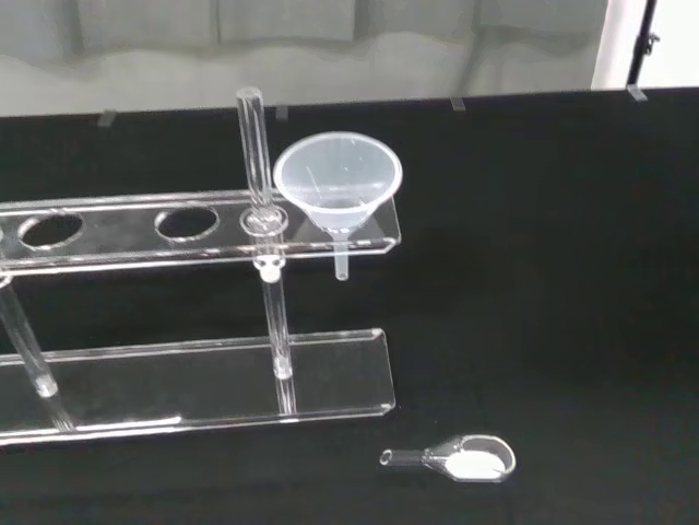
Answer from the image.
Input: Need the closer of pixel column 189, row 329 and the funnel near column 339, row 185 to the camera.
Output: The funnel near column 339, row 185
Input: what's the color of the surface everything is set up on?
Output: Black, matte-looking.
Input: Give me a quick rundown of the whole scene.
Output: A clear plastic rack with round holes stands on a black surface, with a translucent funnel held at its right end. A small clear glass vessel with a narrow neck and white contents lies in front of it. Pale grey fabric or a curtain hangs in the background.
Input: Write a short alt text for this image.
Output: A clear rack holding a translucent funnel, with a small glass vessel of white material lying nearby.
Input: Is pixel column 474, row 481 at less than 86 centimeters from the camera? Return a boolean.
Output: True
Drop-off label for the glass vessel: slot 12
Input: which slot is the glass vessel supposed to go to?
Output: The glass vessel should go to slot 12.
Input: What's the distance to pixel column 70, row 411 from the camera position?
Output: 59 centimeters
